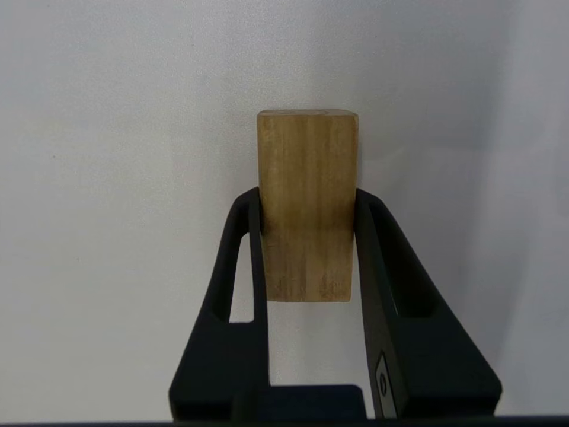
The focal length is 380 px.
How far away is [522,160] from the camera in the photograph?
0.420 feet

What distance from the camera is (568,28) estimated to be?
0.12 metres

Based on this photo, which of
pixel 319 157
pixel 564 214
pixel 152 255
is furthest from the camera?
pixel 152 255

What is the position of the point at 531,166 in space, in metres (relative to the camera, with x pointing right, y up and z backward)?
(0.083, 0.016, -0.128)

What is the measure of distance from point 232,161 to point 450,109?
2.99 inches

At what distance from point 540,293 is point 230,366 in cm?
12.9

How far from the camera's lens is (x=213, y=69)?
0.424 ft

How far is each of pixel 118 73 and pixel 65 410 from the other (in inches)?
6.50

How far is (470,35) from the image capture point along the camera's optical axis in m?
0.12

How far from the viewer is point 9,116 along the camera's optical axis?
0.467 feet

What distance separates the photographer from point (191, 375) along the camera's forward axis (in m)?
0.07

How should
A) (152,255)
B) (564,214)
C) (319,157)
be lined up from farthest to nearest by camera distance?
1. (152,255)
2. (564,214)
3. (319,157)

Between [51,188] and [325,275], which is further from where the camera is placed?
[51,188]

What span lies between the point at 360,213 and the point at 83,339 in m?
0.14

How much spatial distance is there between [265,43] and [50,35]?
2.97 inches

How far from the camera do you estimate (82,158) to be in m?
0.14

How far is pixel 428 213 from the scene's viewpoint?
0.449 feet

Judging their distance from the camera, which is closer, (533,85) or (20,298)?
(533,85)

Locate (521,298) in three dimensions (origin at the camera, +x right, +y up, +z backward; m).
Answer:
(0.090, -0.032, -0.143)

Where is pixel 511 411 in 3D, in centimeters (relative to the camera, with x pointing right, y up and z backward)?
(9.6, -8.4, -16.0)

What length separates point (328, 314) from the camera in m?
0.15

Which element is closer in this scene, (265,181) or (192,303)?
(265,181)

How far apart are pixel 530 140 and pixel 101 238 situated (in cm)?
16.2
